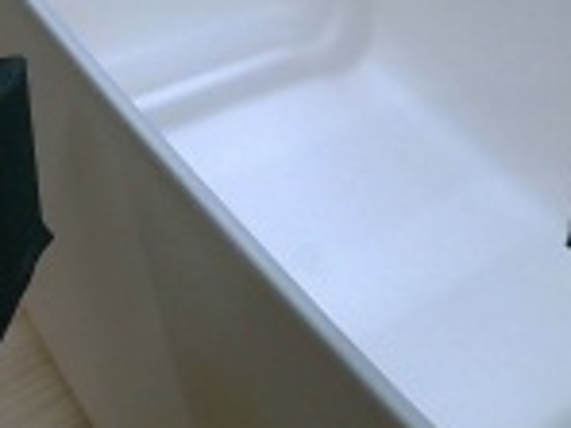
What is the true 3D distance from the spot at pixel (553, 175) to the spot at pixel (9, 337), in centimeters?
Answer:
about 18.1 centimeters
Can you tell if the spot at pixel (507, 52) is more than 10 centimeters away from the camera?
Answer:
yes
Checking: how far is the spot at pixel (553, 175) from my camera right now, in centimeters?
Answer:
about 28.4 centimeters
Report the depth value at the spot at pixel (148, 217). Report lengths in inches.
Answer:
about 4.2 inches
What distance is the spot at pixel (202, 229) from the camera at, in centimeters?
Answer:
about 9.6 centimeters
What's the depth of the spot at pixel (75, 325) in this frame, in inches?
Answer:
about 7.3 inches
